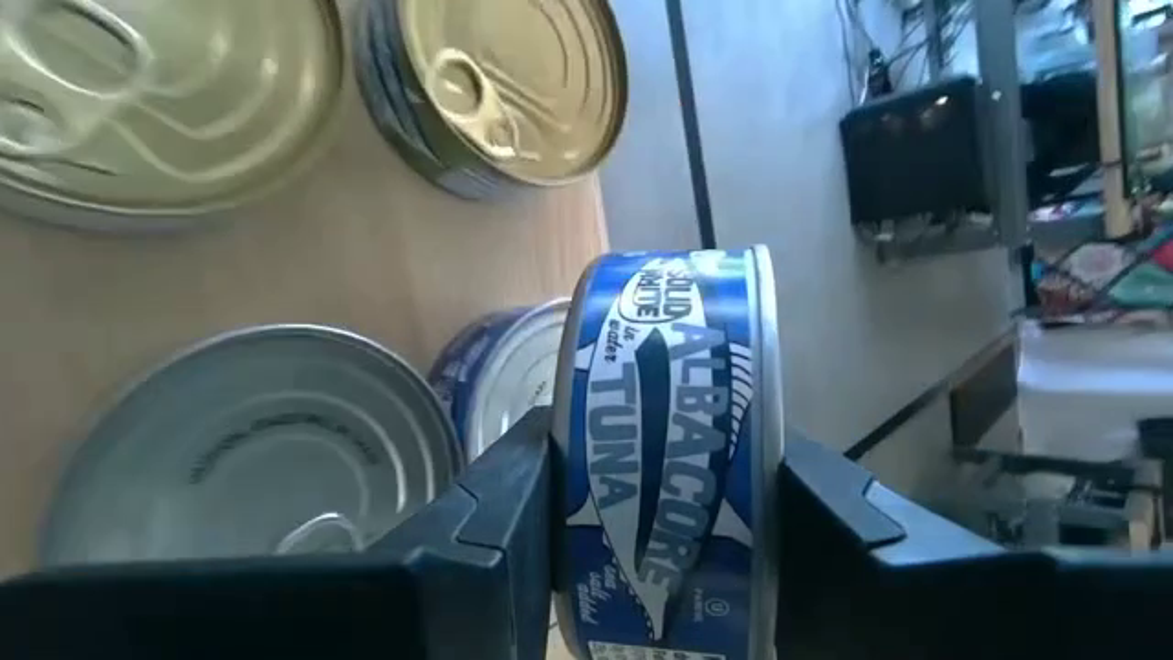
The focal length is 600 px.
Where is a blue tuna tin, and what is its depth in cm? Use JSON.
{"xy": [669, 440], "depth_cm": 8.3}
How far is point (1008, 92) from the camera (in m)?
2.256
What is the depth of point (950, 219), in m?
2.490
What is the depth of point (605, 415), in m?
0.087
